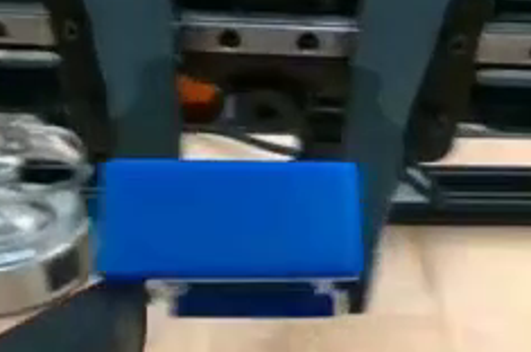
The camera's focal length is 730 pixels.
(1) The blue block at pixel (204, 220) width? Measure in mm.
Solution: That'd be about 17 mm.
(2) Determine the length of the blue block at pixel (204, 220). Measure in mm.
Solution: I'd say 36 mm.
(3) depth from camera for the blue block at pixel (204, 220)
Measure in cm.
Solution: Close to 10.1 cm.
